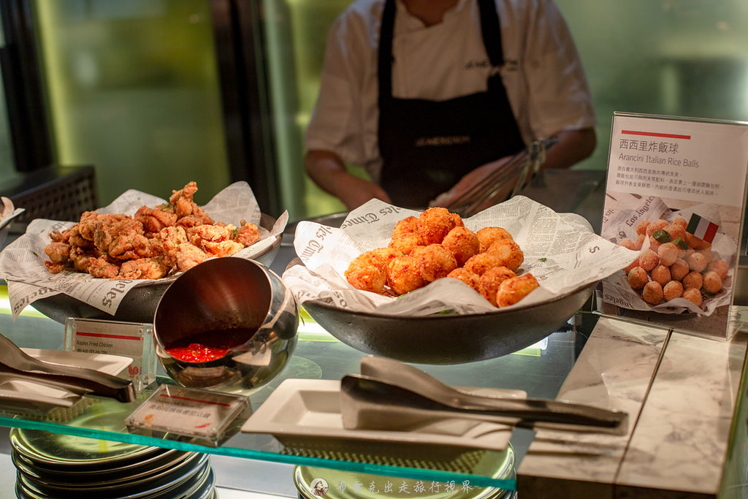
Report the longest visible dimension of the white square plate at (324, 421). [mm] Roughly 198 mm
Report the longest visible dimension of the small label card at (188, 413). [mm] Roughly 98 mm
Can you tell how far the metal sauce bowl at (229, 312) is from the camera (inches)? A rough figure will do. Roughly 41 in
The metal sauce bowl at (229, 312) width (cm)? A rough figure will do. Roughly 13 cm
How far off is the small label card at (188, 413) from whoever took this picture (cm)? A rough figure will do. Roughly 93 cm
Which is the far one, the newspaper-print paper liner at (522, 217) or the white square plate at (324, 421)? The newspaper-print paper liner
